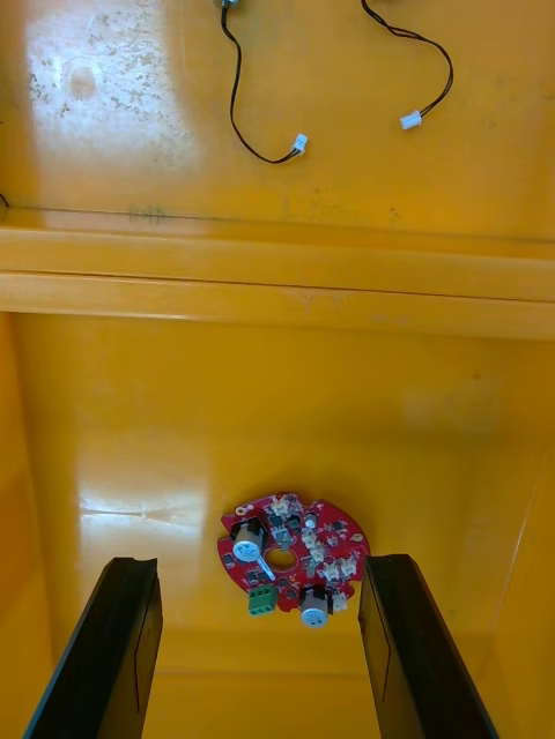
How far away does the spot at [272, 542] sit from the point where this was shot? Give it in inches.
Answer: Around 10.7 inches.
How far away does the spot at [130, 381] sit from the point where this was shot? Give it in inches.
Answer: Around 9.7 inches.
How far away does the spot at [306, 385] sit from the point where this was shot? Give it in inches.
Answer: Around 9.8 inches.
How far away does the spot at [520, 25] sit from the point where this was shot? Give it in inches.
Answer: Around 7.7 inches.
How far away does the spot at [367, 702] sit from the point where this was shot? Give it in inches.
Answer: Around 12.3 inches.
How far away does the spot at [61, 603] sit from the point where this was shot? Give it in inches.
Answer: Around 11.7 inches.
